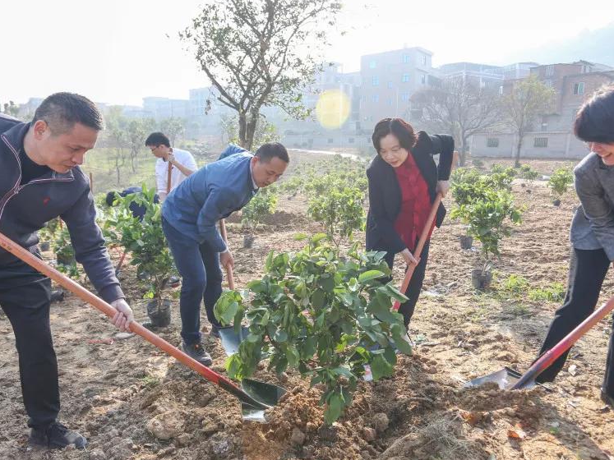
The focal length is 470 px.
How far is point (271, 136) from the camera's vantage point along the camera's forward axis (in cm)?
1084

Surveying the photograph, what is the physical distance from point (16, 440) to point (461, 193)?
21.9 ft

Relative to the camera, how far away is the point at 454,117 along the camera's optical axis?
3665cm

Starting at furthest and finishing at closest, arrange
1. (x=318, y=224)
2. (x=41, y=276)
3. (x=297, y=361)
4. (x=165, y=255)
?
(x=318, y=224), (x=165, y=255), (x=41, y=276), (x=297, y=361)

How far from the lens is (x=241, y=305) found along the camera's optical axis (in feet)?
7.37

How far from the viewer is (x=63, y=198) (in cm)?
236

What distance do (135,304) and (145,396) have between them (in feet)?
7.03

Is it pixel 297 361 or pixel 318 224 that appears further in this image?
pixel 318 224

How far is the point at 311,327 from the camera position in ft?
7.20

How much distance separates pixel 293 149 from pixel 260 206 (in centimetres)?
4283

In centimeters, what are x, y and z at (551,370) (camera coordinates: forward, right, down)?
(281, 148, 85)

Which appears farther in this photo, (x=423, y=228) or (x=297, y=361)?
(x=423, y=228)

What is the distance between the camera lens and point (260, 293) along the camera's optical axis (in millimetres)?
2234

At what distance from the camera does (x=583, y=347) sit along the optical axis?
3.56 m

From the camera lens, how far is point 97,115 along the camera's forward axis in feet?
7.15

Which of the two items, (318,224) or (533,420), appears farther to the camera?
(318,224)

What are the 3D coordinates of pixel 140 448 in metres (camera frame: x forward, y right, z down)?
(2.50, -0.89, 1.18)

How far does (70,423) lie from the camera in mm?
2819

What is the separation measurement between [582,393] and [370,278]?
1803 millimetres

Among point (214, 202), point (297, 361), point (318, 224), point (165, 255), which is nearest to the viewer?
point (297, 361)

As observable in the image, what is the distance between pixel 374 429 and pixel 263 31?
763 cm

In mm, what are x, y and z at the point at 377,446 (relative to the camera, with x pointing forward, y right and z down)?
(2425, 370, 1132)

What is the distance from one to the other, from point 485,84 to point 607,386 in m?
55.4
